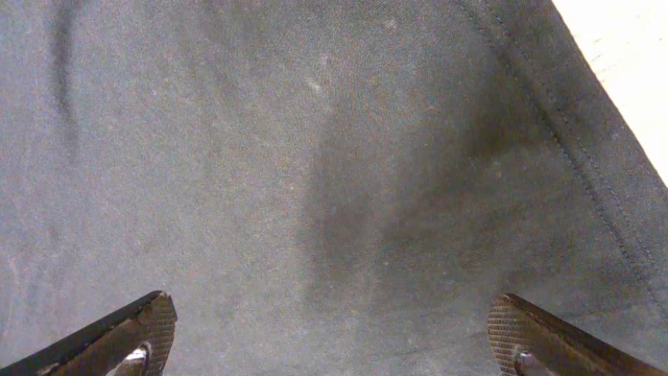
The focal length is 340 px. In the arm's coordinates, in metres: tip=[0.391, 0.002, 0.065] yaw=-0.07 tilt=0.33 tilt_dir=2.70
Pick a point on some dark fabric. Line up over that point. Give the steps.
Dark fabric: at (337, 166)
Going straight down, the gripper lands at: (377, 215)
Offset right in the picture ≈ -0.021 m
Offset up in the picture ≈ 0.023 m
Picture right, in the arm's axes = (cos(yaw), sin(yaw)) = (cos(-0.07), sin(-0.07)) = (0.998, -0.070)
Picture up, in the arm's axes = (-sin(yaw), cos(yaw)) = (0.070, 0.998)
Move = offset right × picture right + offset up × picture up = -0.021 × (0.998, -0.070) + 0.023 × (0.070, 0.998) = (-0.019, 0.024) m
New position = tip + move = (0.391, 0.002) + (-0.019, 0.024) = (0.372, 0.026) m
Length of the move = √((-0.019)² + 0.024²) = 0.031 m
Lined up before the move (within 0.02 m)? 0.031 ≥ 0.02, so no
